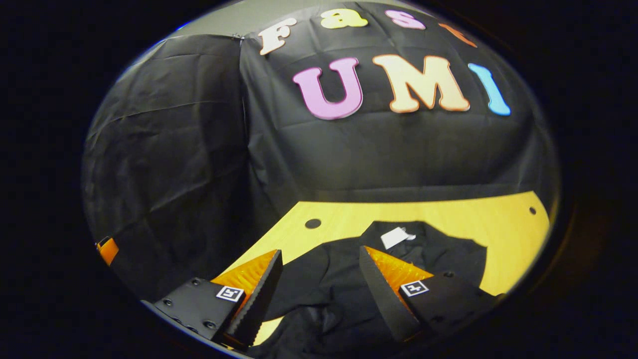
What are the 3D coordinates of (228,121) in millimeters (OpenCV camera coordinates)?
(-406, -389, 613)

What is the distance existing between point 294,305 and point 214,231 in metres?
0.539

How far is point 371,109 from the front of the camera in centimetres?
52.2

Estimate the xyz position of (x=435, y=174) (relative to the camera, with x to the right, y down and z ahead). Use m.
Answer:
(0.483, -0.094, 0.531)

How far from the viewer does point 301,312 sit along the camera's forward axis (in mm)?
213

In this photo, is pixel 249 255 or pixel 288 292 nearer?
pixel 288 292

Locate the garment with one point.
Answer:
[339, 279]

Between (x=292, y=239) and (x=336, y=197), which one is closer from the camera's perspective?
(x=292, y=239)

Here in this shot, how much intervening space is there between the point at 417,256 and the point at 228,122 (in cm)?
88.4

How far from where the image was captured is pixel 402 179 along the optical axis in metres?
0.605

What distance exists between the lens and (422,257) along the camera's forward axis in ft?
0.878

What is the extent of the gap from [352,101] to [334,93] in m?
0.084

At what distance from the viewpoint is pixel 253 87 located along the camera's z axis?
0.637 m

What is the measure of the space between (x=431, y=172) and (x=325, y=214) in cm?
46.7

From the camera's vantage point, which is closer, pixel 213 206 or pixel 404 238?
pixel 404 238

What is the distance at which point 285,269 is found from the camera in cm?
32.7

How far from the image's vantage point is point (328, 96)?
1.838ft

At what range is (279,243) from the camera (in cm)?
44.0
